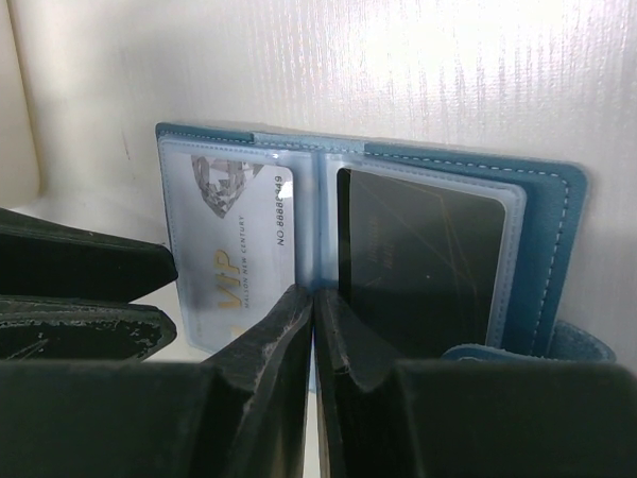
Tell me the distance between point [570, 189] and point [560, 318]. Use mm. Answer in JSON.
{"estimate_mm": 35}
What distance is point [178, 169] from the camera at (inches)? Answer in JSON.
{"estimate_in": 6.1}
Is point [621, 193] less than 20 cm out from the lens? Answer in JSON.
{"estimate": true}
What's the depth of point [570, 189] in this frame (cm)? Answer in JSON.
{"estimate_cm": 9.4}
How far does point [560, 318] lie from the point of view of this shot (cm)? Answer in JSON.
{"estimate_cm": 10.7}
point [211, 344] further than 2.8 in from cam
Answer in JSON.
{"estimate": true}
